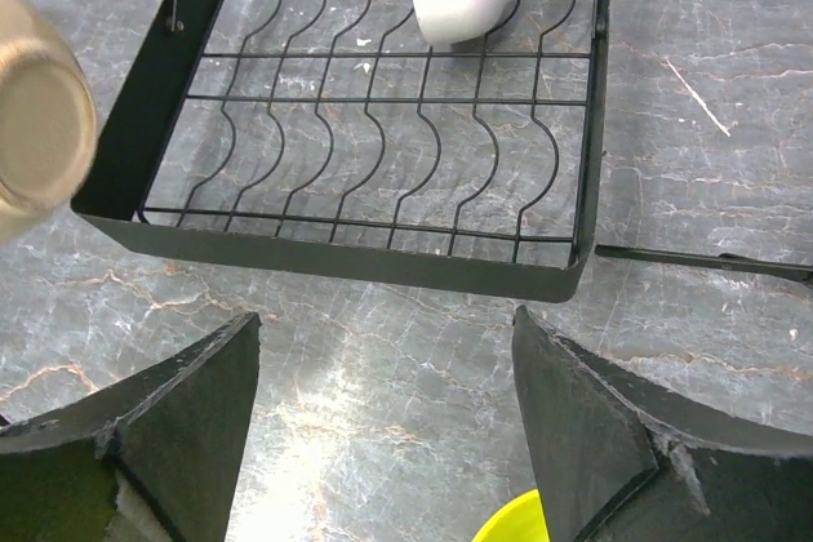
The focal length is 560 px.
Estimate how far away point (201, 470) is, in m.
0.10
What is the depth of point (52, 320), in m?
0.38
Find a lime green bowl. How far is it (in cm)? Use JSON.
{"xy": [520, 520], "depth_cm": 23.4}
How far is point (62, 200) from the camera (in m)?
0.21
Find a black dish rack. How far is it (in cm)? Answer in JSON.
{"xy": [323, 149], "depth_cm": 38.5}
